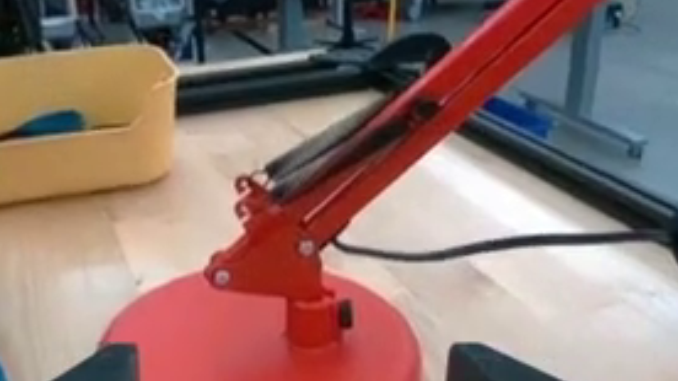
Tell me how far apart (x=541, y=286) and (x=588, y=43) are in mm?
2835

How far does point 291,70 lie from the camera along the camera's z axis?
0.820 meters

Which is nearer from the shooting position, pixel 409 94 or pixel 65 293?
pixel 409 94

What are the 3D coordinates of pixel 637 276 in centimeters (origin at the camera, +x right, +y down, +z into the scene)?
(16.0, 4.8, 46.2)

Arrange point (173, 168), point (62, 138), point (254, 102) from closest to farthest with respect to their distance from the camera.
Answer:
1. point (62, 138)
2. point (173, 168)
3. point (254, 102)

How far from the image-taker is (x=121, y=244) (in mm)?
500

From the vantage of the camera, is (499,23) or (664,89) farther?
(664,89)

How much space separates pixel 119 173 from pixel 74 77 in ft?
0.438

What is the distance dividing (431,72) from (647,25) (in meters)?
4.753

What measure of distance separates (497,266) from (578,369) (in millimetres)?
102

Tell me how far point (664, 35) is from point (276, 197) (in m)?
4.577

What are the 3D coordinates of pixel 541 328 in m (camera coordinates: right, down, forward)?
(0.099, 0.069, 0.414)

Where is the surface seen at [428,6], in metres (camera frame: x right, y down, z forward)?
(0.439, -0.945, 4.298)

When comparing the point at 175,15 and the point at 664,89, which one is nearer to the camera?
the point at 175,15

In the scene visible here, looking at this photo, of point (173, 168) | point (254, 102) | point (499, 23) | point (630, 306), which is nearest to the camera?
point (499, 23)

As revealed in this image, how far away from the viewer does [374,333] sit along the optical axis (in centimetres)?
36.5

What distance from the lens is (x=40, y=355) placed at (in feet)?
1.258

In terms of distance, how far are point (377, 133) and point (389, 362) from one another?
4.06 inches

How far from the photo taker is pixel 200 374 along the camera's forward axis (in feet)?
1.082

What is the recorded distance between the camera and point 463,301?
439 mm

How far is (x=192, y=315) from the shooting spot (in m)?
0.373

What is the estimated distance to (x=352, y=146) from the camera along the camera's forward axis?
1.006 feet

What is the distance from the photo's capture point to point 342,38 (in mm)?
3606
